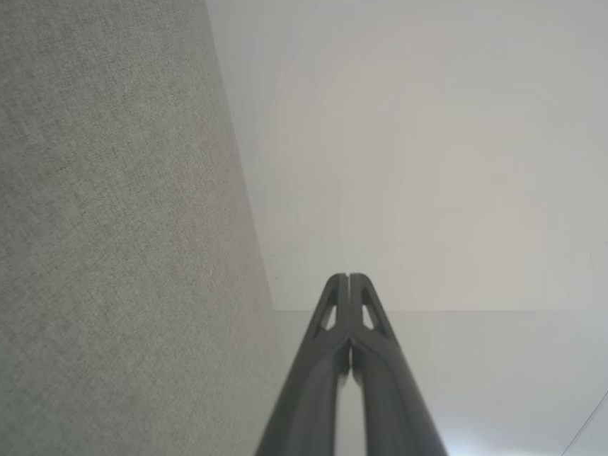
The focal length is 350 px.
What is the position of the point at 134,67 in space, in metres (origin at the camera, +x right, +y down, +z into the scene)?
(-0.098, -0.094, 0.215)

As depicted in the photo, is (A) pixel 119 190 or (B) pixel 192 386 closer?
(A) pixel 119 190

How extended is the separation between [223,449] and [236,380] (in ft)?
0.198

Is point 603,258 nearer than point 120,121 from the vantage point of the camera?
No

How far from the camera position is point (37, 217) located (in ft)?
0.510

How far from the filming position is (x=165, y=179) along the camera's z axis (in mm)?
244

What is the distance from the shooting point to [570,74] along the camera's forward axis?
16.37 inches

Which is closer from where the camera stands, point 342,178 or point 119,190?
point 119,190

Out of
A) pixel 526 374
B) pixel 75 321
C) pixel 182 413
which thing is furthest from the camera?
pixel 526 374

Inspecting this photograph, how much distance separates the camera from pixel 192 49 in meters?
0.288

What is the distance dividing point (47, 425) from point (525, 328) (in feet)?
2.612

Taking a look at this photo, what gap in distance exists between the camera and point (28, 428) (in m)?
0.153

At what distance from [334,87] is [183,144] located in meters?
0.333

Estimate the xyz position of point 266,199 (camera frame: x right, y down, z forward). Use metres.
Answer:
(-0.068, -0.056, 0.673)

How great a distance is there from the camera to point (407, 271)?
676 millimetres

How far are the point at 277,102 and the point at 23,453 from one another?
1.681 feet

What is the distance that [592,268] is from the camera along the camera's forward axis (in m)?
0.572

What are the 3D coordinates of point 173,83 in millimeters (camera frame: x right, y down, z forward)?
(-91, -102, 256)

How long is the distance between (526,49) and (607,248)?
38.9 centimetres

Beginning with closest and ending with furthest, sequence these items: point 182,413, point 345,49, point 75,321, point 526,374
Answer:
point 75,321, point 182,413, point 345,49, point 526,374

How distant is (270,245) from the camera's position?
731mm

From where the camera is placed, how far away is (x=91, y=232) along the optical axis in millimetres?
183

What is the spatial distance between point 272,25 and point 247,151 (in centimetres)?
20.5
